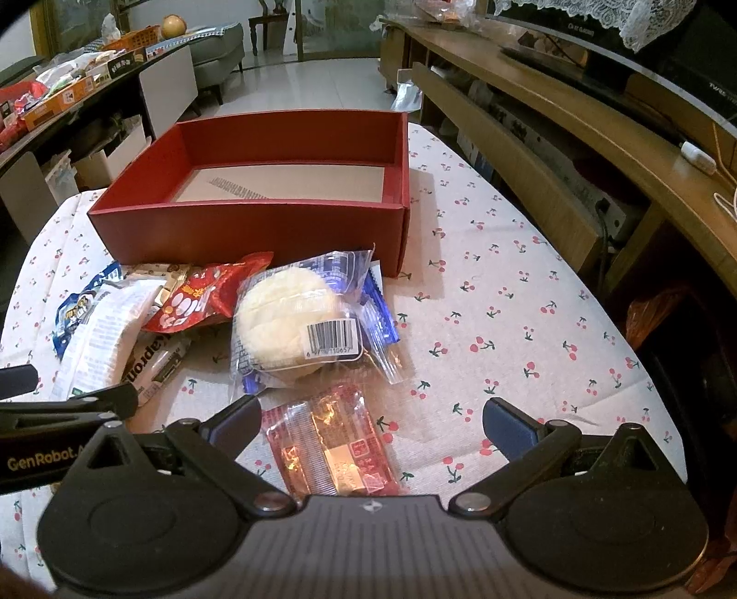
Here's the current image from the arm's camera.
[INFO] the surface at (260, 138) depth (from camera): 35 centimetres
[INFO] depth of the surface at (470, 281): 27 centimetres
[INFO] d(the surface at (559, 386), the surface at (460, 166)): 30 centimetres
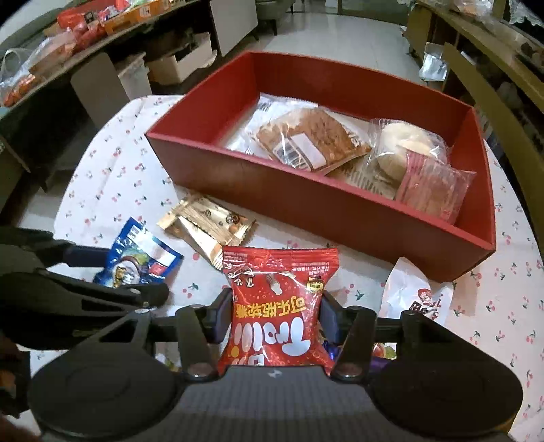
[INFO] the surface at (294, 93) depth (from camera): 29 centimetres
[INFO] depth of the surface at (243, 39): 119 centimetres
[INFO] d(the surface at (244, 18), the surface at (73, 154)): 103 centimetres
